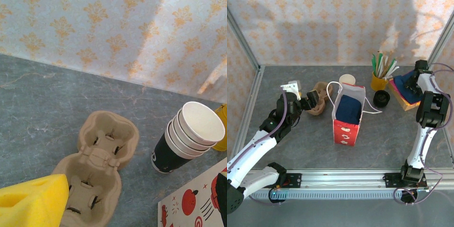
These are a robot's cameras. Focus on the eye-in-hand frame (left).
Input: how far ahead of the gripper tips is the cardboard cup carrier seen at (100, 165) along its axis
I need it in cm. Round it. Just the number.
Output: 17
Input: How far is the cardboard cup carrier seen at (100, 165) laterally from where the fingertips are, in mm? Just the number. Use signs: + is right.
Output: -65
